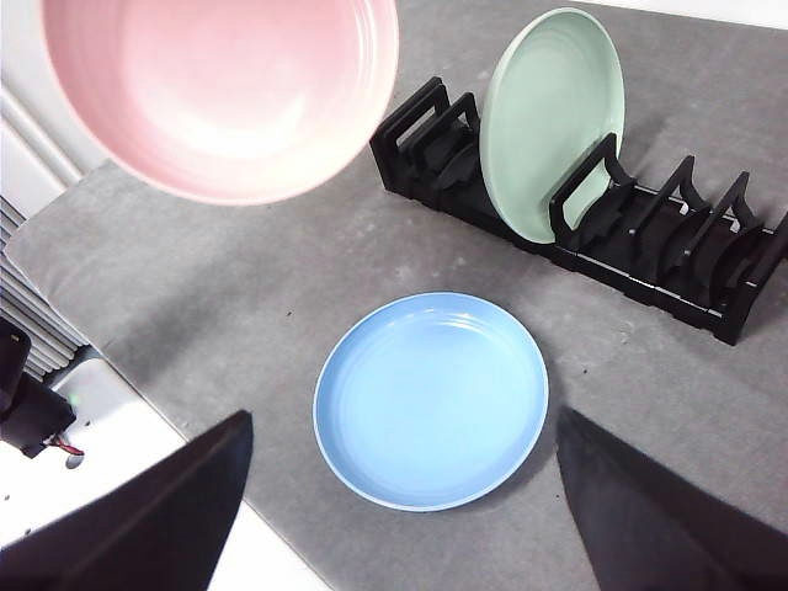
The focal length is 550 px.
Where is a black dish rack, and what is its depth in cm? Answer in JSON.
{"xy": [616, 235], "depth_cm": 52.2}
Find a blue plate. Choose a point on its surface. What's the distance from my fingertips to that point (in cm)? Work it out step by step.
Where the fingertips would meet: pixel (408, 427), depth ≈ 12.3 cm
Blue plate: pixel (432, 395), depth ≈ 47.7 cm
Ahead = object depth − fingertip depth = 47.7 − 12.3 = 35.4 cm
Right of the fingertips ≈ 2.4 cm
Down from the fingertips ≈ 5.8 cm
Straight-line distance = √(ahead² + right² + down²) = √(35.4² + 2.4² + 5.8²) = 36.0 cm
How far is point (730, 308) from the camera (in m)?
0.424
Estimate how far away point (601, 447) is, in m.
0.101
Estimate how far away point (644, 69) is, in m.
0.682
